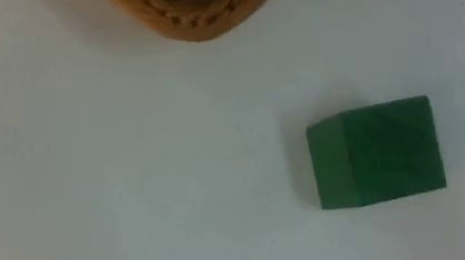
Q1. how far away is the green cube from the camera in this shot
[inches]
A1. The image puts the green cube at a depth of 13.3 in.

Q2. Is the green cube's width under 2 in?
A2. Nope.

